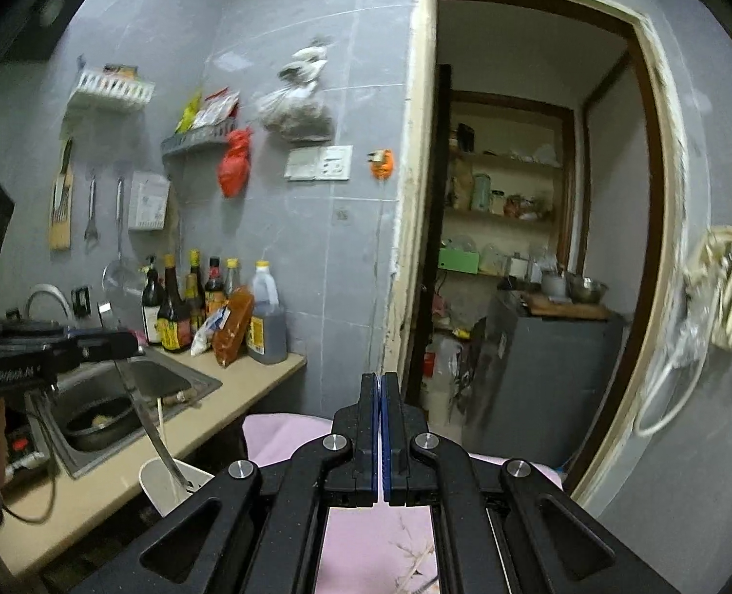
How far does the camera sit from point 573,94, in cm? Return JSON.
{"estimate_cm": 125.5}
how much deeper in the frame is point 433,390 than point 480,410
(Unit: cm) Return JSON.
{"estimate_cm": 35.0}
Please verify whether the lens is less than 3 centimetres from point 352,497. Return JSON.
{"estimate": false}
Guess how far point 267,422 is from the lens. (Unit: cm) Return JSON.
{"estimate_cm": 50.2}
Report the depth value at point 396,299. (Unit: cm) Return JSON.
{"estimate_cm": 69.7}
